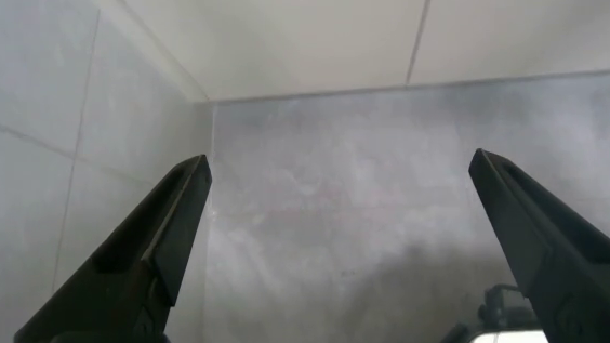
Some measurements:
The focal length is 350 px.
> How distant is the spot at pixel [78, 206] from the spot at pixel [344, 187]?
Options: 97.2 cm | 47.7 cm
47.7 cm
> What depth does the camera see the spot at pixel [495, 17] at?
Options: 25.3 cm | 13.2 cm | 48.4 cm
48.4 cm
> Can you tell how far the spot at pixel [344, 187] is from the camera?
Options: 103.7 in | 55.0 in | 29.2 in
29.2 in
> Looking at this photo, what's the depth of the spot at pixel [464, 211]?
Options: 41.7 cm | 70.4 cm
70.4 cm
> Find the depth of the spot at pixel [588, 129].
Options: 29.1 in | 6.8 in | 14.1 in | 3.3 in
29.1 in
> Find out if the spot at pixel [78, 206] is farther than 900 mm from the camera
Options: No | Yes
No
